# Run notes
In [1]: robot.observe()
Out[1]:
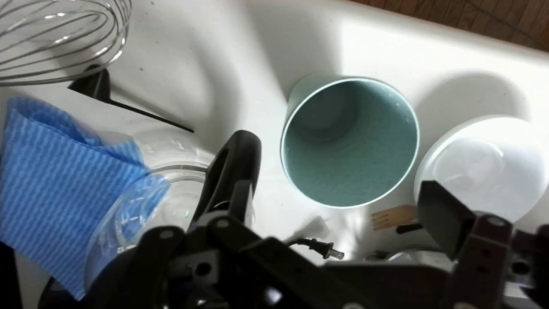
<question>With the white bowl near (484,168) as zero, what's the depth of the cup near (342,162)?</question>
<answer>approximately -7.9 cm</answer>
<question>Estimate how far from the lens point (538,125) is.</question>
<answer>approximately 34.4 cm</answer>
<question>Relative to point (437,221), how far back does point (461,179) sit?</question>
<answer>approximately 21.8 cm</answer>
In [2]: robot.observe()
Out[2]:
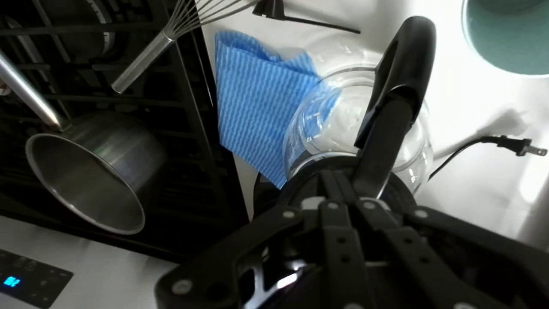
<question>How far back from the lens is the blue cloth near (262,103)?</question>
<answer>approximately 42.1 cm</answer>
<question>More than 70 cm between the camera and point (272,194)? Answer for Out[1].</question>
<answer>no</answer>
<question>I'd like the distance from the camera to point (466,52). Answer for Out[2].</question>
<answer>approximately 31.5 cm</answer>
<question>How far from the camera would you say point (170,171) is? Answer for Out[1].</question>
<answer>approximately 34.5 cm</answer>
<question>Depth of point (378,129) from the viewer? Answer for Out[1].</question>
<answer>approximately 25.8 cm</answer>
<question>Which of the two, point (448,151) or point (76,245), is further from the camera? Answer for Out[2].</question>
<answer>point (76,245)</answer>
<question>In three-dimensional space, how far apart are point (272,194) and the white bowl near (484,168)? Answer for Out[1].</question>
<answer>approximately 24.1 cm</answer>
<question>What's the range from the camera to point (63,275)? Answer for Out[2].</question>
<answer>approximately 60.2 cm</answer>
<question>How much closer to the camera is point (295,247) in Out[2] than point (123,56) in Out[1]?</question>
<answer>17.4 cm</answer>
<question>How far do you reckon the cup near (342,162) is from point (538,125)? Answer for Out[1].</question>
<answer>approximately 24.1 cm</answer>
